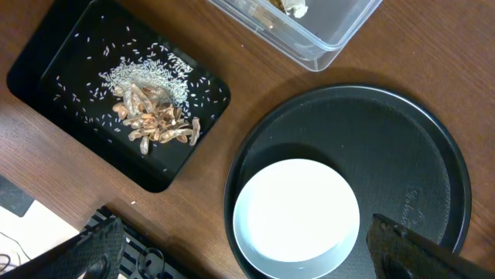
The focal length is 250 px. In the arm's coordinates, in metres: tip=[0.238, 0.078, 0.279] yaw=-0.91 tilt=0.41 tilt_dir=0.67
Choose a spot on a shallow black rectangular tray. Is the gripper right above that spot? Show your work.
Shallow black rectangular tray: pixel (52, 72)
Going straight down, the gripper lands at: (249, 153)
Error right in the image ≈ -0.302 m
Error up in the image ≈ 0.120 m
Image right, in the arm's axes = (cos(yaw), sin(yaw)) = (cos(-0.91), sin(-0.91)) = (0.614, -0.790)
Image up, in the arm's axes = (-sin(yaw), cos(yaw)) = (0.790, 0.614)
Move = error right × image right + error up × image up = -0.302 × (0.614, -0.790) + 0.120 × (0.790, 0.614) = (-0.091, 0.312) m
Goal = tip + move = (0.238, 0.078) + (-0.091, 0.312) = (0.147, 0.390) m
Distance to move = √((-0.091)² + 0.312²) = 0.325 m
Lined up (within 0.02 m)? 0.325 ≥ 0.02, so no
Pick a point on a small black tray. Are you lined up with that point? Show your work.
Small black tray: pixel (353, 127)
Going straight down, the gripper lands at: (249, 153)
Error right in the image ≈ 0.157 m
Error up in the image ≈ 0.040 m
Image right, in the arm's axes = (cos(yaw), sin(yaw)) = (cos(-0.91), sin(-0.91)) = (0.614, -0.790)
Image up, in the arm's axes = (-sin(yaw), cos(yaw)) = (0.790, 0.614)
Move = error right × image right + error up × image up = 0.157 × (0.614, -0.790) + 0.040 × (0.790, 0.614) = (0.128, -0.099) m
Goal = tip + move = (0.238, 0.078) + (0.128, -0.099) = (0.366, -0.021) m
Distance to move = √(0.128² + (-0.099)²) = 0.162 m
Lined up (within 0.02 m)? 0.162 ≥ 0.02, so no
